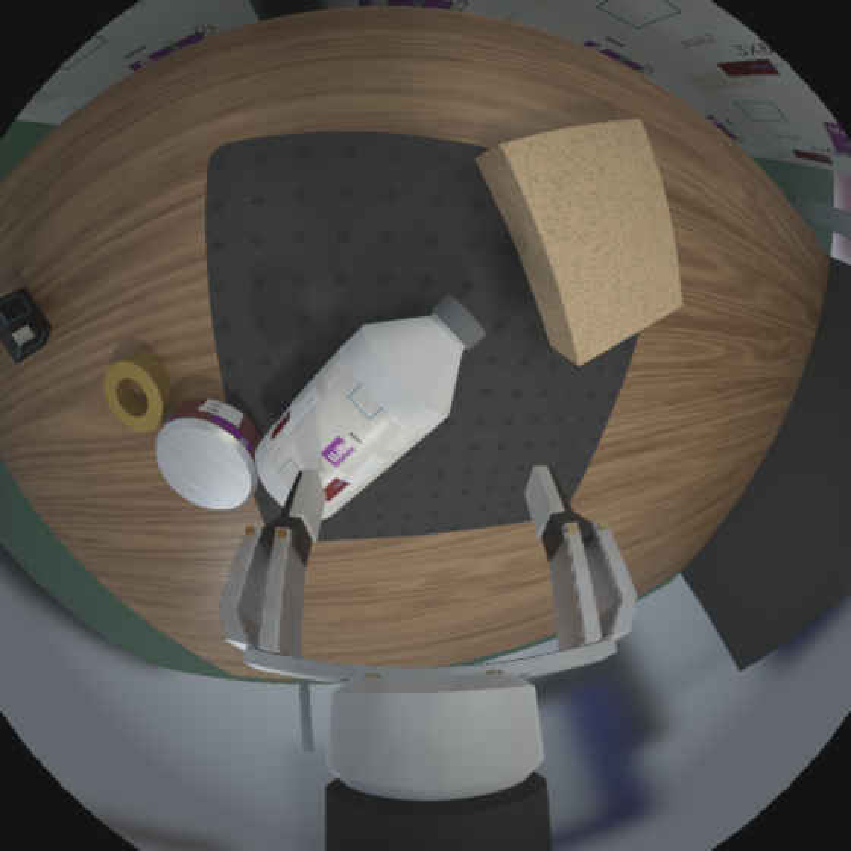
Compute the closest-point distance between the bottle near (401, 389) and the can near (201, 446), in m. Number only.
0.011

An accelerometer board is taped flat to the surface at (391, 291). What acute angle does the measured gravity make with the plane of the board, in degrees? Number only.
90

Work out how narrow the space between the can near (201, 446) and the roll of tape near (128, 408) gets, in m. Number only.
0.005

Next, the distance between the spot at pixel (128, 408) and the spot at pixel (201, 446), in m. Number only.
0.080

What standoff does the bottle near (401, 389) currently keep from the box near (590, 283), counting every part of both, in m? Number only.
0.051

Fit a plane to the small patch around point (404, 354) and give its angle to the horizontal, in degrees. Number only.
48

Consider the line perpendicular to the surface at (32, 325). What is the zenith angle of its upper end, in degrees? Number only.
90

